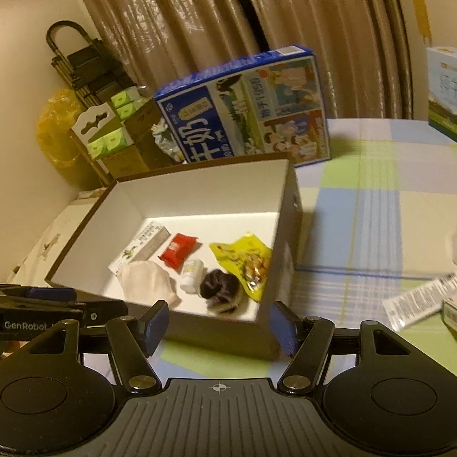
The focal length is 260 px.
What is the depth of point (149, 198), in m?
0.496
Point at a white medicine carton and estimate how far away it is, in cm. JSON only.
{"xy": [142, 246], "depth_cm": 45.3}
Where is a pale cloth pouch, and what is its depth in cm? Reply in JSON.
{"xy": [148, 281], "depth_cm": 37.2}
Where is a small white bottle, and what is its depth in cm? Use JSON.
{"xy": [192, 275], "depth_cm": 37.6}
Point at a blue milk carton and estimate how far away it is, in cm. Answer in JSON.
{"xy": [248, 105], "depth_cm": 39.8}
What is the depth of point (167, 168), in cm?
42.3
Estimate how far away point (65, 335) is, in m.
0.074
